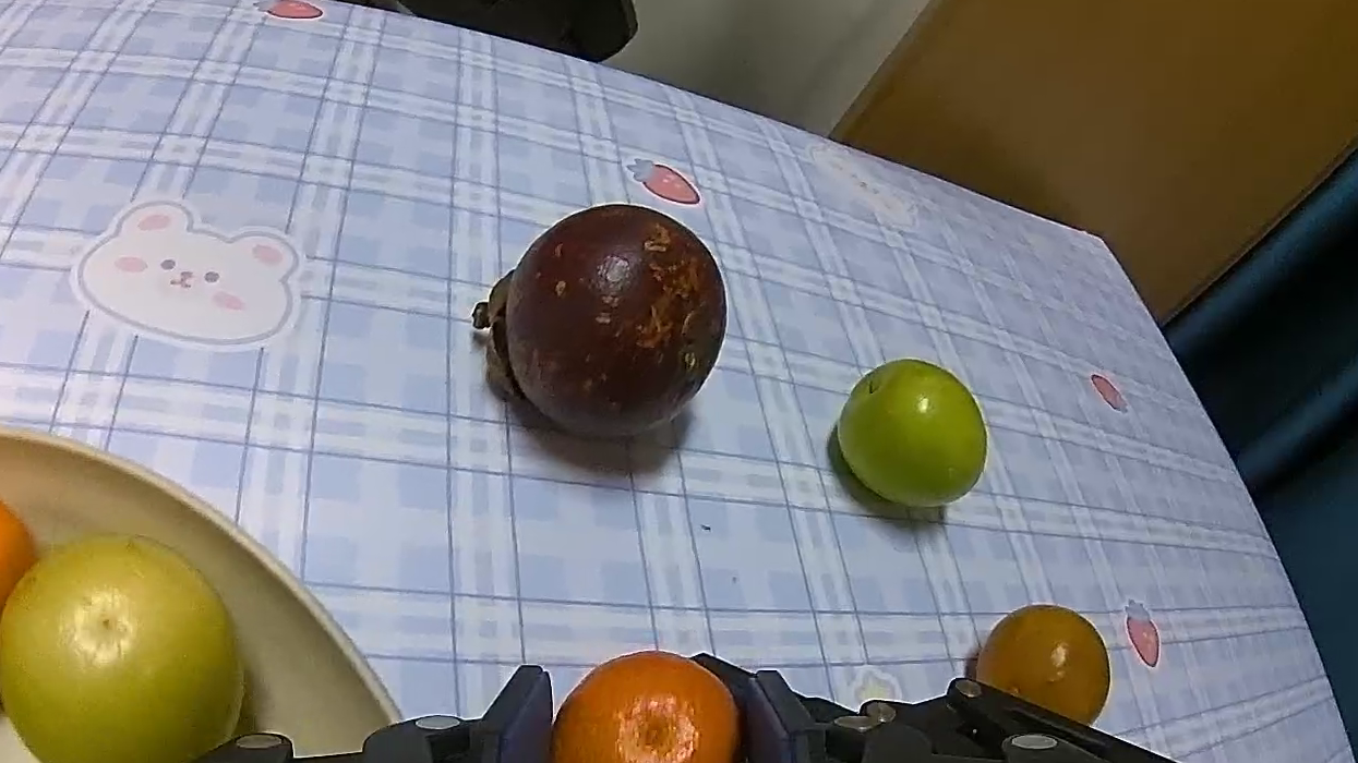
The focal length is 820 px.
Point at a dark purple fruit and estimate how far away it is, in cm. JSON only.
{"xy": [616, 321], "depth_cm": 18.0}
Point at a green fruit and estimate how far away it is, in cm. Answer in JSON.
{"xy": [913, 432], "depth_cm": 23.3}
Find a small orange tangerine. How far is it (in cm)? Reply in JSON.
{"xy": [649, 735], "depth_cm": 13.9}
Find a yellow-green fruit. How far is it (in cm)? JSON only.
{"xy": [120, 664], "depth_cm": 10.1}
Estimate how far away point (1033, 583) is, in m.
0.277
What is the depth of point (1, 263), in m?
0.166
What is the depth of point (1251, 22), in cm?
37.9
